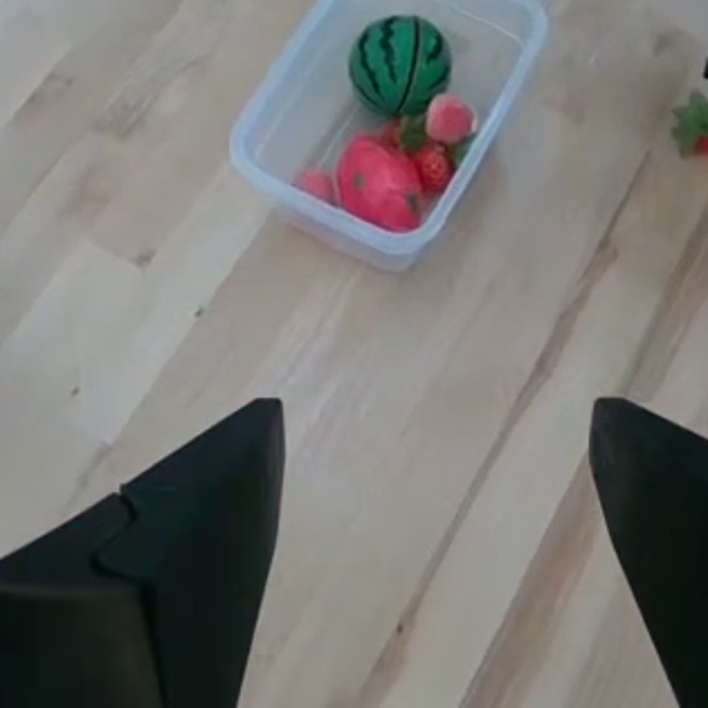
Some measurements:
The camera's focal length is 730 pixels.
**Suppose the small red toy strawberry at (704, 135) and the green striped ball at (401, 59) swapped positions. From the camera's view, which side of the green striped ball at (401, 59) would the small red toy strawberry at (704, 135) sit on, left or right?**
left

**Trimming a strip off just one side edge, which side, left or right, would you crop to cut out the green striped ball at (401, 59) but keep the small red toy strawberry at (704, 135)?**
left

